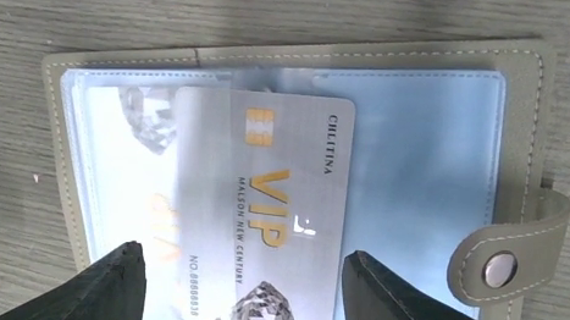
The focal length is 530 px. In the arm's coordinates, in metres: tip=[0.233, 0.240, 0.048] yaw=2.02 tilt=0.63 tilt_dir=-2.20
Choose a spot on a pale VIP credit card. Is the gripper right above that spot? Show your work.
Pale VIP credit card: at (263, 142)
Where the gripper would land: (268, 230)
Error right in the picture ≈ -0.003 m
Error up in the picture ≈ 0.029 m
Picture right, in the arm's axes = (cos(yaw), sin(yaw)) = (cos(2.02), sin(2.02)) = (-0.434, 0.901)
Picture up, in the arm's axes = (-sin(yaw), cos(yaw)) = (-0.901, -0.434)
Move = error right × picture right + error up × picture up = -0.003 × (-0.434, 0.901) + 0.029 × (-0.901, -0.434) = (-0.025, -0.015) m
New position = tip + move = (0.233, 0.240) + (-0.025, -0.015) = (0.208, 0.225) m
Length of the move = √((-0.025)² + (-0.015)²) = 0.029 m
Lined up (within 0.02 m)? 0.029 ≥ 0.02, so no
